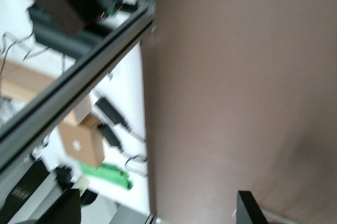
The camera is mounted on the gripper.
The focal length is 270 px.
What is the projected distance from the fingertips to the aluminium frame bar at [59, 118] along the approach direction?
174 millimeters
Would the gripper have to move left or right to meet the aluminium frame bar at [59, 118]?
Left
